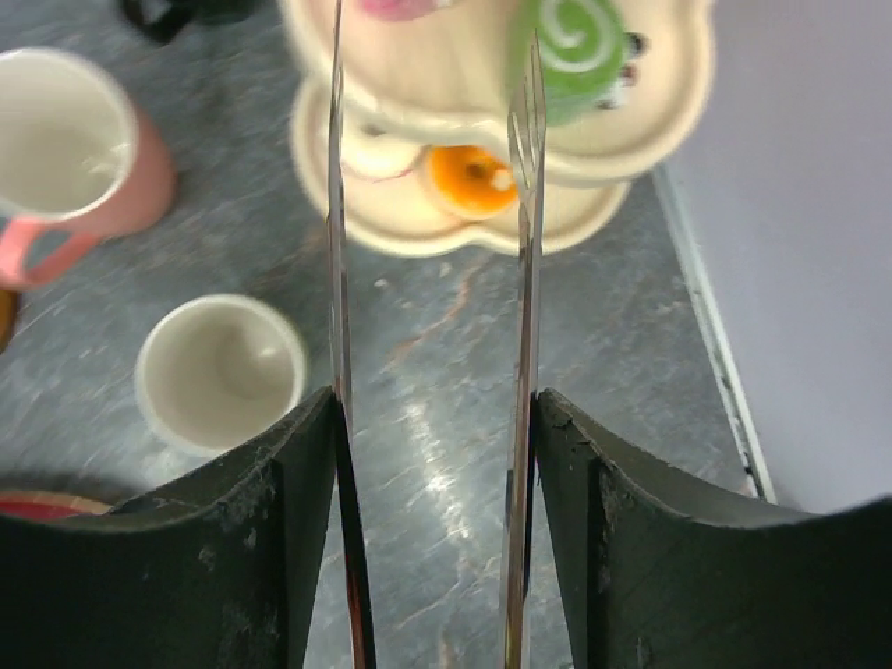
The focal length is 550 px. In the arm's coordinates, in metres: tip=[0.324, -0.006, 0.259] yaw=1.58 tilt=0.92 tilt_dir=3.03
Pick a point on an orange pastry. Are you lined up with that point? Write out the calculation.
Orange pastry: at (468, 181)
Spot straight below the gripper: (384, 370)
Gap right in the image ≈ 0.055 m
Gap up in the image ≈ 0.127 m
Image right, in the arm's axes = (cos(yaw), sin(yaw)) = (cos(1.58), sin(1.58)) = (-0.009, 1.000)
Image up, in the arm's axes = (-sin(yaw), cos(yaw)) = (-1.000, -0.009)
Move = gap right * image right + gap up * image up = 0.055 * (-0.009, 1.000) + 0.127 * (-1.000, -0.009) = (-0.127, 0.054) m
Target = tip + move = (0.324, -0.006) + (-0.127, 0.054) = (0.197, 0.048) m
Distance to move = sqrt((-0.127)^2 + 0.054^2) = 0.138 m
Lined up (within 0.02 m)? 0.138 >= 0.02, so no
